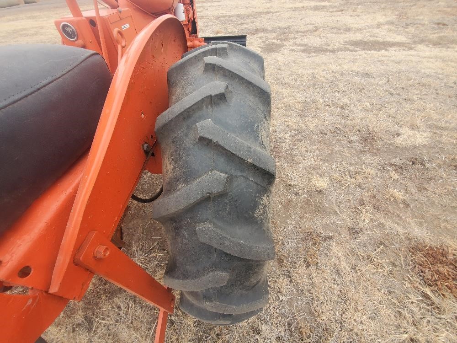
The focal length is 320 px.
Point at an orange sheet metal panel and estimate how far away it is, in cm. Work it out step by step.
Position in the image: (118, 145)
Opposite edges: (63, 294), (168, 15)
Apparent span = √((168 − 63)² + (294 − 15)²) = 298 px
Actual span ≈ 83.1 cm
Depth = focal length × actual span / apparent span = 320 × 83.1 / 298 = 89.2 cm
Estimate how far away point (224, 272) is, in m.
0.867
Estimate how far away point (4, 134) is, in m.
0.699
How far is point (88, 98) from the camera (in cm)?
93.4
